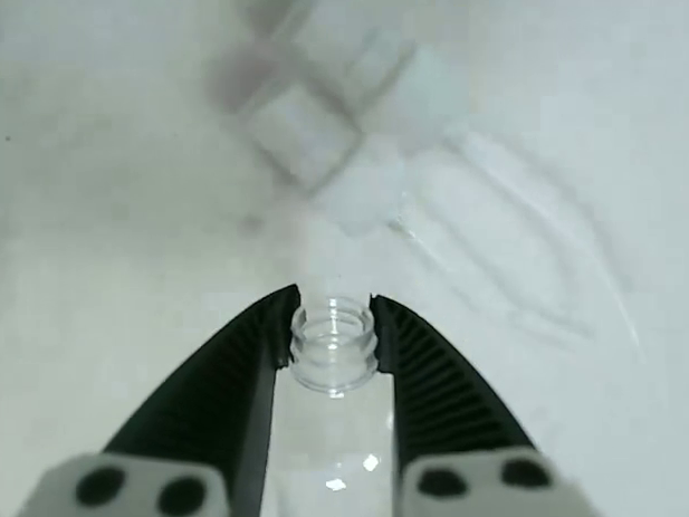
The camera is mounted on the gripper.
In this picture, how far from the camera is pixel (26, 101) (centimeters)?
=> 12.6 cm
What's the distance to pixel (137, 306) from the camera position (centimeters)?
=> 15.4 cm
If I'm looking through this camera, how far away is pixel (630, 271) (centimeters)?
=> 16.1 cm
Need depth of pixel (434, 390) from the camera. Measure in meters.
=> 0.100 m
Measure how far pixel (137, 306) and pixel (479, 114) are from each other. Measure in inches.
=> 4.5 in
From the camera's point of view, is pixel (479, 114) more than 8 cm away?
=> yes
